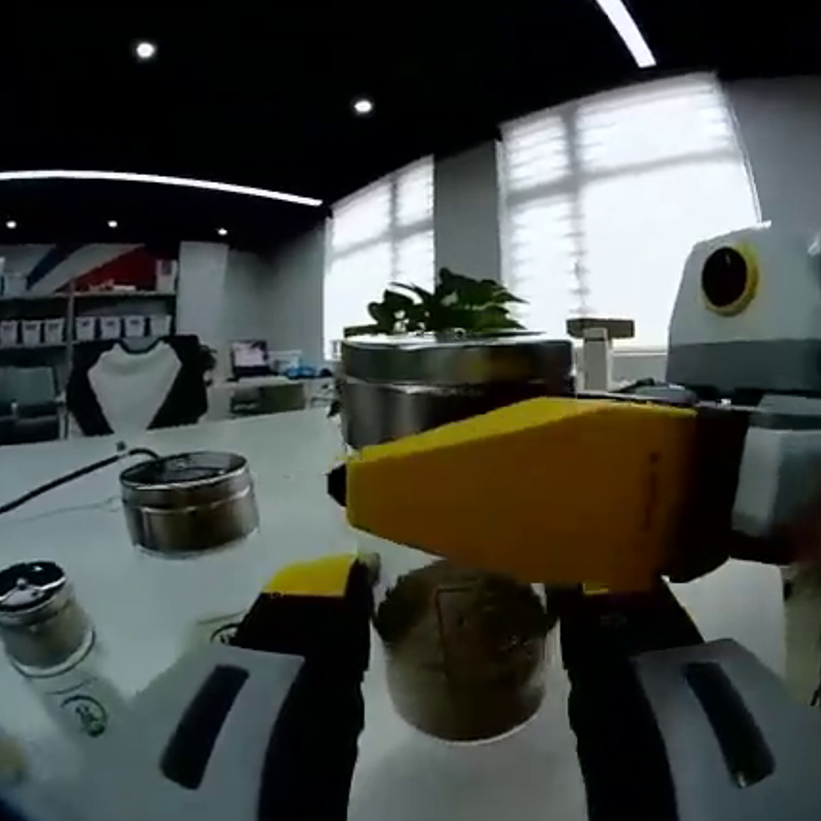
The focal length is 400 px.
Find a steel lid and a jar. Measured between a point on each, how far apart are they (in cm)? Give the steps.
Steel lid: at (516, 355), depth ≈ 7.0 cm
Jar: at (465, 632), depth ≈ 8.0 cm
Offset across the image ≈ 6.3 cm
Depth offset = 8.0 − 7.0 = 1.0 cm
Straight-line distance = √(offset across the image² + depth offset²) = √(6.3² + 1.0²) = 6.4 cm
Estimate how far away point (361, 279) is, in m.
3.74
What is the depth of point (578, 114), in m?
2.26
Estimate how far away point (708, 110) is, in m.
1.70
